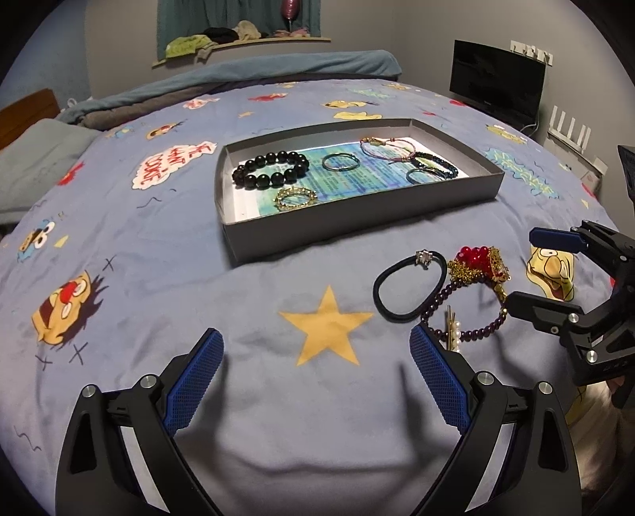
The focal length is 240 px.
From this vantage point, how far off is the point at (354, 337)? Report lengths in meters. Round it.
0.14 meters
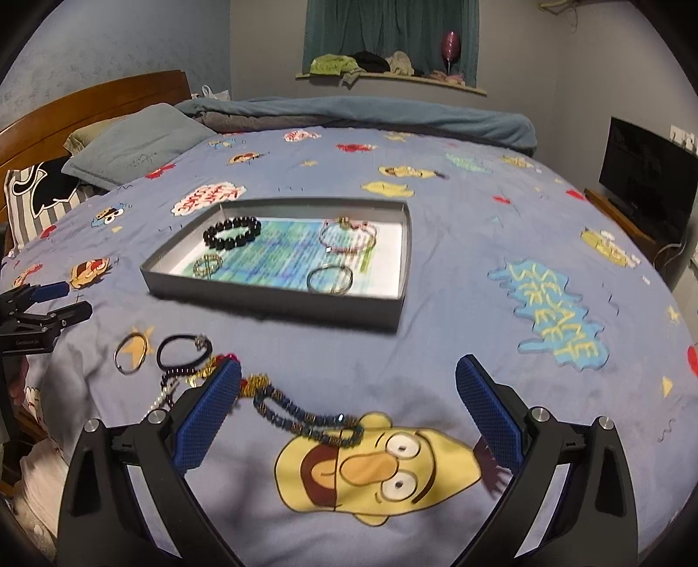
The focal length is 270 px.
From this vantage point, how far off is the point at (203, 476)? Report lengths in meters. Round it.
0.13 meters
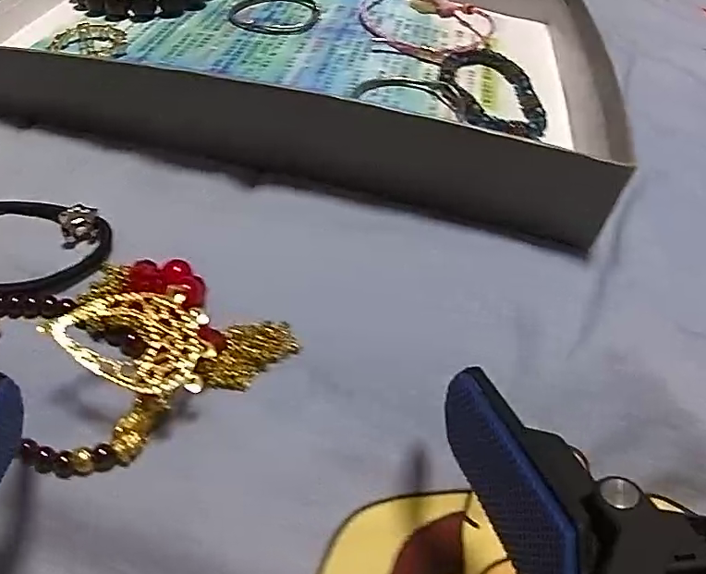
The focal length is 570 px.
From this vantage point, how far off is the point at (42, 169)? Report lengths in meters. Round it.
0.18 meters
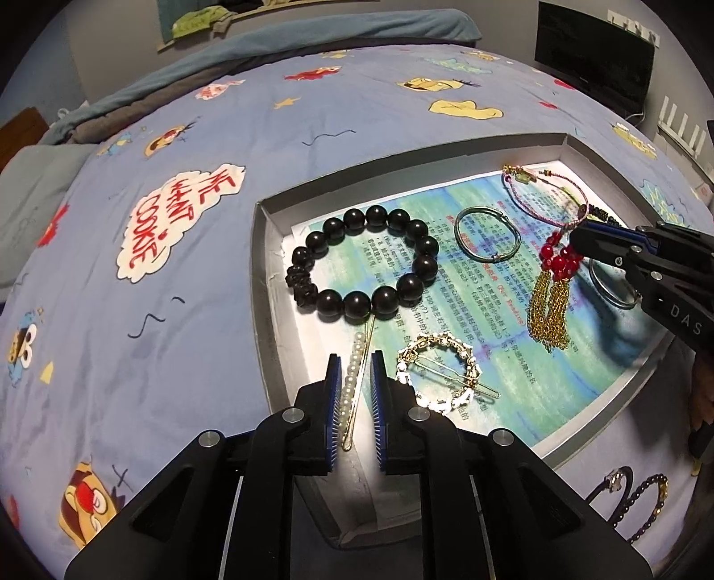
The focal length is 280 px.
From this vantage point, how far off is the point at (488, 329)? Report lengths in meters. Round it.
0.13 meters
